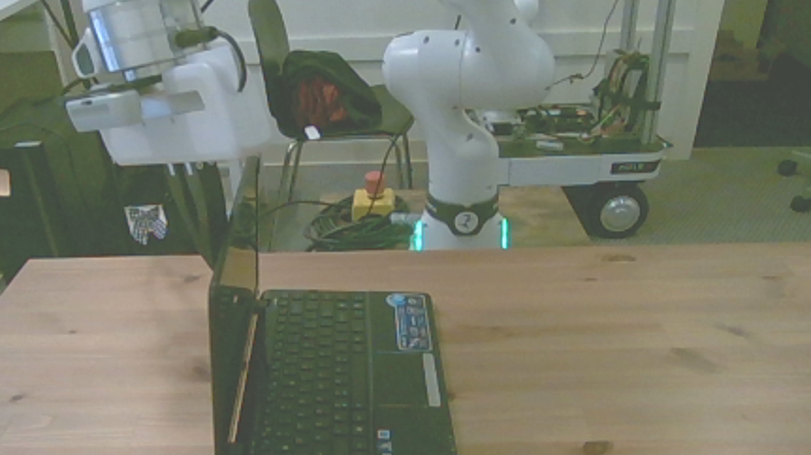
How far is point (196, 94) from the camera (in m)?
0.546
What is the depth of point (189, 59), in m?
0.532
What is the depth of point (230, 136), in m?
0.534
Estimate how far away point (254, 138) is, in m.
0.542
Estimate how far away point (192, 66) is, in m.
0.530
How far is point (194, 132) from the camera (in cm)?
56.2
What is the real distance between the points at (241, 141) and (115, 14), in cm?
13.1
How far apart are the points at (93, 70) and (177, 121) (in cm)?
9.2
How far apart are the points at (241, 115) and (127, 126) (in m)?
0.149
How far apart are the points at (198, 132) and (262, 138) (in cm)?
5.2
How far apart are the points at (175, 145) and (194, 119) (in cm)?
4.1
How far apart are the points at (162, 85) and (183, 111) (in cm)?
2.8
